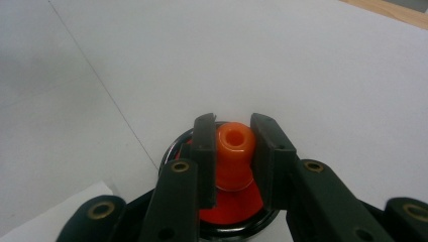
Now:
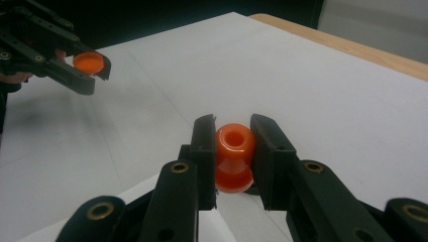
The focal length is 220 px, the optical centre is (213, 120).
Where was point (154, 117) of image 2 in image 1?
[68, 101]
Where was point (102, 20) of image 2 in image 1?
out of view
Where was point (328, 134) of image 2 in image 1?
[335, 123]
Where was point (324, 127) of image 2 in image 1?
[328, 112]
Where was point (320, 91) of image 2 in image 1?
[318, 55]
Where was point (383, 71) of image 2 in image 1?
[399, 26]
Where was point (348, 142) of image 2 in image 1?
[366, 136]
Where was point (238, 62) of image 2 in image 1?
[204, 15]
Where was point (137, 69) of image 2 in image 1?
[57, 26]
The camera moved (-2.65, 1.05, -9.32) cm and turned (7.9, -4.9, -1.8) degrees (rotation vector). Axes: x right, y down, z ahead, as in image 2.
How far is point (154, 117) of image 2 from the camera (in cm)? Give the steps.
Same point in image 1: (68, 101)
Lens distortion: small
Without the rotation = (68, 101) rotated by (-7.9, 4.9, 1.8) degrees = (94, 128)
Parallax in x = 94 - 154 = -60 px
Pixels from centre = 94 - 213 = -119 px
Depth = (focal length * move right - pixels from centre * move ahead) / parallax = (220 * (-2.65) - (-119) * (-9.32)) / (-60) = (-583 - 1109.08) / (-60) = -1692.08 / (-60) = 28.2 cm
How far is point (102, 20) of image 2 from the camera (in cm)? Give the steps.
Same point in image 1: out of view, so can't triangulate
Depth by eye ≈ 48.0 cm
